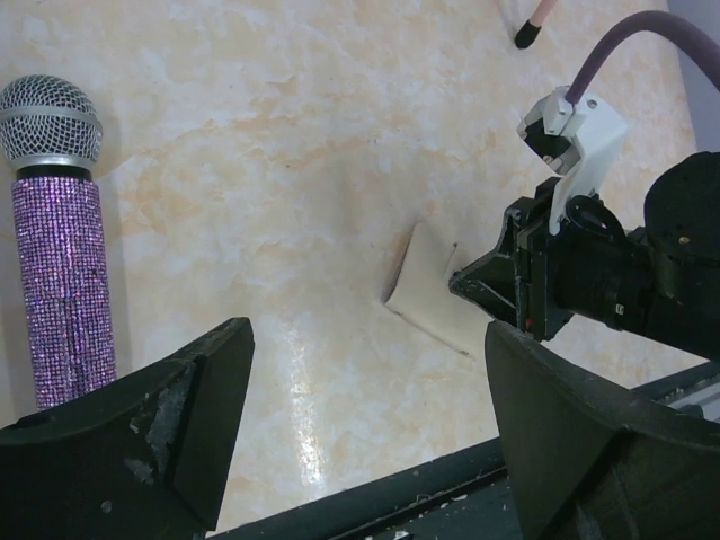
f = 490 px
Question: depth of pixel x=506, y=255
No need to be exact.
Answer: 0.33 m

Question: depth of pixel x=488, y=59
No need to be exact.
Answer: 0.49 m

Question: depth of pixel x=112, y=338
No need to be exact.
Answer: 0.27 m

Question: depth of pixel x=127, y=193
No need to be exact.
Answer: 0.30 m

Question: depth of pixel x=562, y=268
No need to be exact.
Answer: 0.30 m

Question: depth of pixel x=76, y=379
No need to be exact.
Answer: 0.24 m

